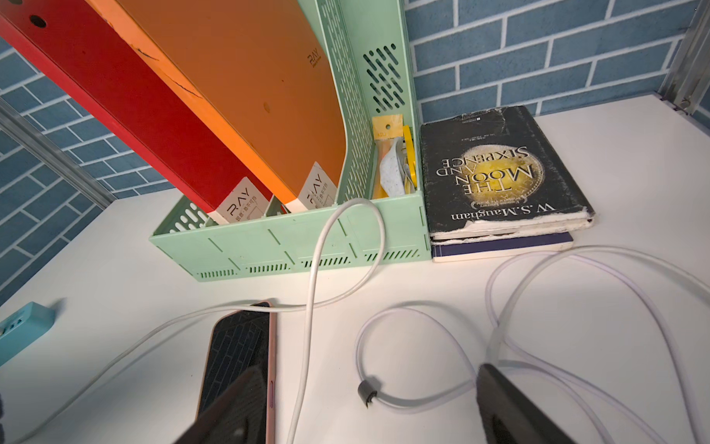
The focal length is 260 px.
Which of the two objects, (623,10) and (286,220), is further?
(623,10)

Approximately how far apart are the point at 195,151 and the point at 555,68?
1.670 ft

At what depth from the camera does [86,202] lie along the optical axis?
0.70m

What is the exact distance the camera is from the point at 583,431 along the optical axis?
0.17 metres

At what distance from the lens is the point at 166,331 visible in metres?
0.34

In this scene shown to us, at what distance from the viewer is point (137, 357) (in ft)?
1.07

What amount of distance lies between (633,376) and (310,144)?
333mm

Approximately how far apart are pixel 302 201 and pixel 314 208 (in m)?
0.02

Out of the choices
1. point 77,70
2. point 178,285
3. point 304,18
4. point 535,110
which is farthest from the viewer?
point 535,110

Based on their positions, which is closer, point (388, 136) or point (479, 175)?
point (479, 175)

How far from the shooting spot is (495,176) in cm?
30.6

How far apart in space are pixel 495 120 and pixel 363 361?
356 millimetres

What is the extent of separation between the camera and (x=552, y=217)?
249 millimetres

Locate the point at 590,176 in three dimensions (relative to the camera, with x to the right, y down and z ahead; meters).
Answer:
(0.278, -0.050, 0.300)

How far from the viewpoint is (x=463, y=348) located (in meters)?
0.22

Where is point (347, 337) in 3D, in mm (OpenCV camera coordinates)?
(-7, 108, 259)

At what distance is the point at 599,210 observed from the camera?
268 mm

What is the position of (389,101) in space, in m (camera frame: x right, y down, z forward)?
(0.058, -0.185, 0.433)

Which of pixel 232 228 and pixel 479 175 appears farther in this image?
pixel 479 175

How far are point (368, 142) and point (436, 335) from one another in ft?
0.97

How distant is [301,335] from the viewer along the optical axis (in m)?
0.28

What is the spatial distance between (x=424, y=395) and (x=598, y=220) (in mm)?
242

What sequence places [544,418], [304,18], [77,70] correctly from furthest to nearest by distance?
[304,18] → [77,70] → [544,418]
